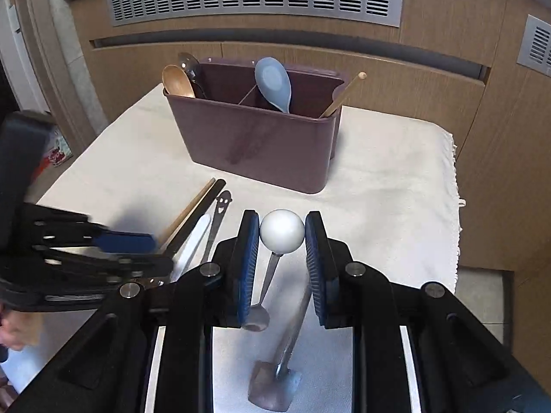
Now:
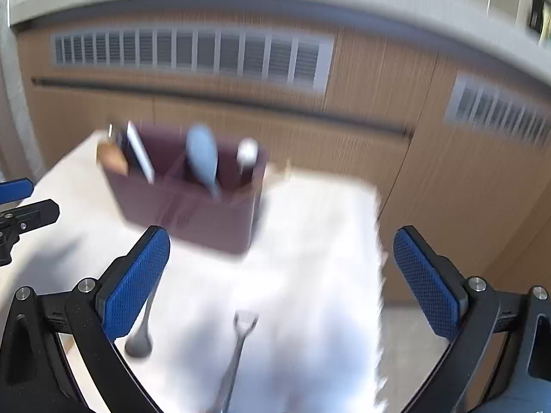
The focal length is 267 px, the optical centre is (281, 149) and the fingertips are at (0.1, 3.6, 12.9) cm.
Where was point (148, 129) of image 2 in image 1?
[218, 63]
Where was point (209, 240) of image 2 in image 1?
[283, 176]
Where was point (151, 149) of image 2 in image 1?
[220, 80]
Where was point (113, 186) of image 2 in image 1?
[181, 121]
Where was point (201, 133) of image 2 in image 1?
[273, 61]
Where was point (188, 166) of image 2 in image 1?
[260, 93]
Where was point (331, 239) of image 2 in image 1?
[411, 177]
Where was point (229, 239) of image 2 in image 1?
[305, 173]
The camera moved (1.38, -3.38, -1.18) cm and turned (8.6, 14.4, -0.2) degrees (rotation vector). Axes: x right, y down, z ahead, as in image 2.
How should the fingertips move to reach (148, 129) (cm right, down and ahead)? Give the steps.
Same point in image 1: (218, 63)
Lens distortion: too large to triangulate
Depth by eye ≈ 30.7 cm
Right of the camera ≈ -16.8 cm
Down from the camera ≈ -2.5 cm
From the fingertips = (right, down, depth) - fingertips = (-16.8, -2.5, 30.7) - (0.1, 3.6, 12.9) = (-16.9, -6.1, 17.8) cm
Is that point where the fingertips would close? no
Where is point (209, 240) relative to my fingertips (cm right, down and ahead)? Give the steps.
Same point in image 1: (283, 176)
Lens distortion: too large to triangulate
Depth by eye ≈ 27.7 cm
Right of the camera ≈ -8.0 cm
Down from the camera ≈ 10.1 cm
From the fingertips = (right, down, depth) - fingertips = (-8.0, 10.1, 27.7) - (0.1, 3.6, 12.9) = (-8.1, 6.5, 14.8) cm
Is that point where the fingertips would close? no
